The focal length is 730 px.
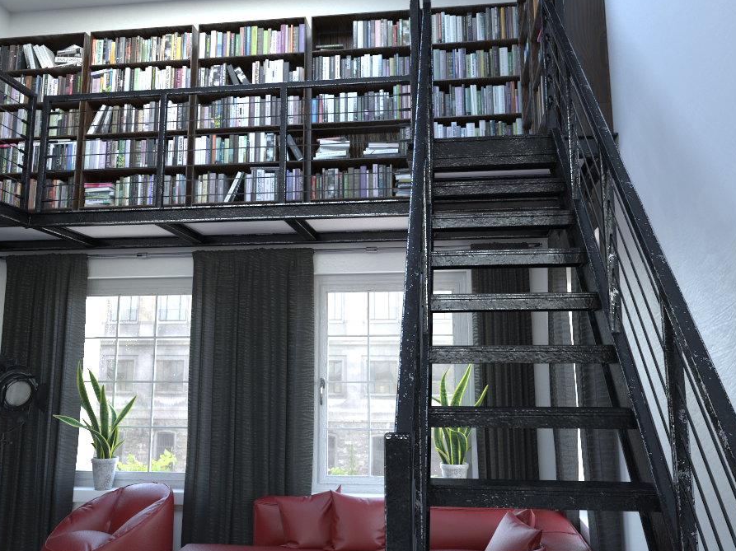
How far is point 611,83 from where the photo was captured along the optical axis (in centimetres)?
338

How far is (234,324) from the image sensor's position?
5403 millimetres

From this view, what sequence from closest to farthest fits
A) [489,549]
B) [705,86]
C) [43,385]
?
[705,86], [489,549], [43,385]

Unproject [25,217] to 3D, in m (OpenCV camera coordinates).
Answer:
(-2.28, -0.39, 4.81)

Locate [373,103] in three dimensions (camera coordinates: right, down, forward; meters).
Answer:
(0.04, -1.28, 5.36)

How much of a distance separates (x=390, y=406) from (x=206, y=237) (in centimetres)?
189

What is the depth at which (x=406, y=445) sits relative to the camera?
1.18 m

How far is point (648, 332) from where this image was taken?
2911 millimetres

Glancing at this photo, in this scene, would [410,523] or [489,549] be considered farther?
[489,549]

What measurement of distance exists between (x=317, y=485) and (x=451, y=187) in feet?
10.3

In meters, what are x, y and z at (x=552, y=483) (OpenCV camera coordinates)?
(0.45, 0.51, 1.84)

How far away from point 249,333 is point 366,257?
1.03m

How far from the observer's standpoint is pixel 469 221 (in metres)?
2.82

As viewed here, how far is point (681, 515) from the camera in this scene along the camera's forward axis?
5.10 feet

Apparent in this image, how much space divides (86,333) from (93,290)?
0.34 meters

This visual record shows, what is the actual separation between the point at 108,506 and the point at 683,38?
4582 millimetres

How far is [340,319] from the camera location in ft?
18.3

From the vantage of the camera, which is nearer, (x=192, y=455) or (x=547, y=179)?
(x=547, y=179)

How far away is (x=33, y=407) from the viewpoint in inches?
217

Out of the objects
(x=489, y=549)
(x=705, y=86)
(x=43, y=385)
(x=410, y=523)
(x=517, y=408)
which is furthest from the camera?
(x=43, y=385)

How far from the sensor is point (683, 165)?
7.83ft

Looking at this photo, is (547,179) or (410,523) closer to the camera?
(410,523)
